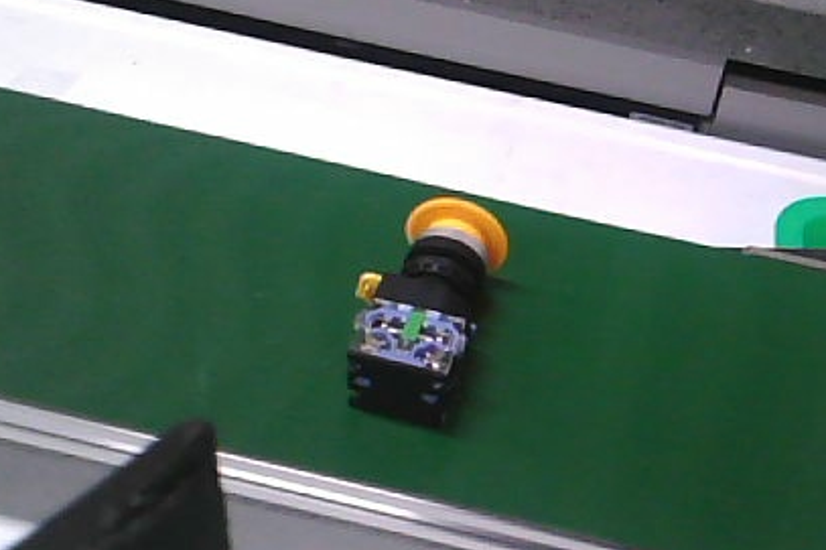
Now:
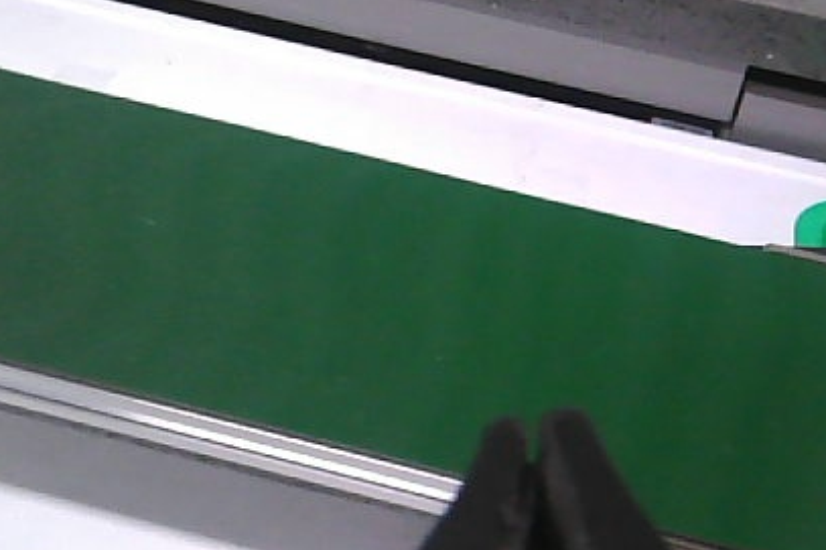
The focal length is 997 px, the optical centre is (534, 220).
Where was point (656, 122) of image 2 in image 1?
[634, 117]
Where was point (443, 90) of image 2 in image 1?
[415, 86]
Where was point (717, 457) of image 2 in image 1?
[696, 473]
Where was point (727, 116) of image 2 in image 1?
[707, 110]
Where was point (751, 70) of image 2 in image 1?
[731, 63]
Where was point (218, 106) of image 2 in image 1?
[185, 108]
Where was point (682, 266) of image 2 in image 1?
[660, 272]
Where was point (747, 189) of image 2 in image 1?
[728, 184]
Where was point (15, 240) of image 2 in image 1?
out of view
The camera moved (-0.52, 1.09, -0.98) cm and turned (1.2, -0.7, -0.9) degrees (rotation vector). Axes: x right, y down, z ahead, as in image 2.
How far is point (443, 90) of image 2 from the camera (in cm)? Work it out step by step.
In image 1: (415, 86)
Lens distortion: small
Corrected for the turn = (415, 86) rotated by (-1.2, 0.7, 0.9) degrees = (430, 106)
Shift in y = 106 − 90 = 16 px
Pixels from centre = 106 − 220 = -114 px
Depth = (focal length × move down − pixels from centre × move ahead) / shift = (997 × 1.09 − (-114) × (-0.98)) / 16 = (1086.73 − 111.72) / 16 = 975.01 / 16 = 60.9 cm
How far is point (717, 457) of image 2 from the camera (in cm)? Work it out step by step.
In image 1: (696, 473)
Lens distortion: small
Corrected for the turn = (696, 473) rotated by (-1.2, 0.7, 0.9) degrees = (705, 499)
Shift in y = 499 − 457 = 42 px
Pixels from centre = 499 − 220 = 279 px
Depth = (focal length × move down − pixels from centre × move ahead) / shift = (997 × 1.09 − 279 × (-0.98)) / 42 = (1086.73 − (-273.42)) / 42 = 1360.15 / 42 = 32.4 cm
